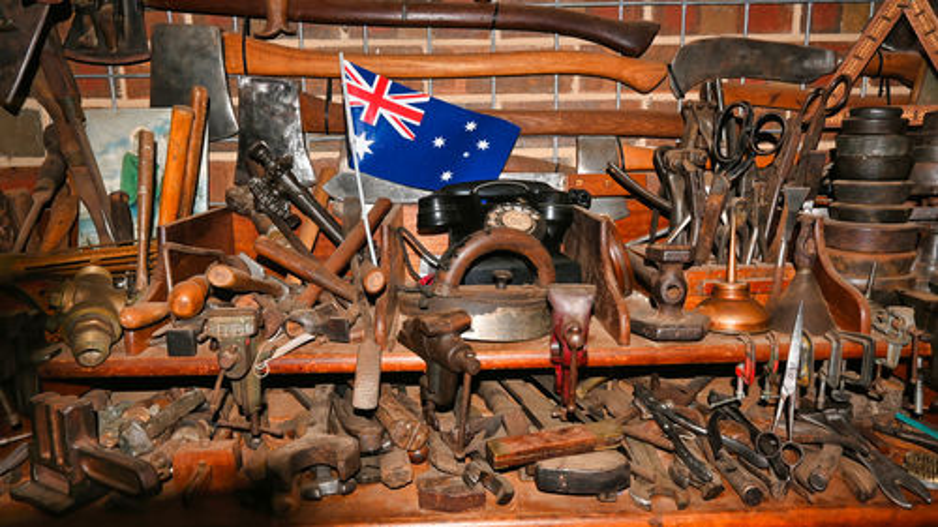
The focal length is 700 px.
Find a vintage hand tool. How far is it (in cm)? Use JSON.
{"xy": [441, 64], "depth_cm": 132.9}
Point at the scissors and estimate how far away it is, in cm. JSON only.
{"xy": [790, 376], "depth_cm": 95.5}
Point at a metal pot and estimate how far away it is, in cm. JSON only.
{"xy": [871, 192], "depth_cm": 108.5}
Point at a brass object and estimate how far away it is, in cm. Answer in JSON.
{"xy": [734, 299], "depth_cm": 100.7}
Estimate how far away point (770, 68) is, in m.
1.371
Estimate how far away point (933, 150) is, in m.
1.150
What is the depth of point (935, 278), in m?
1.073
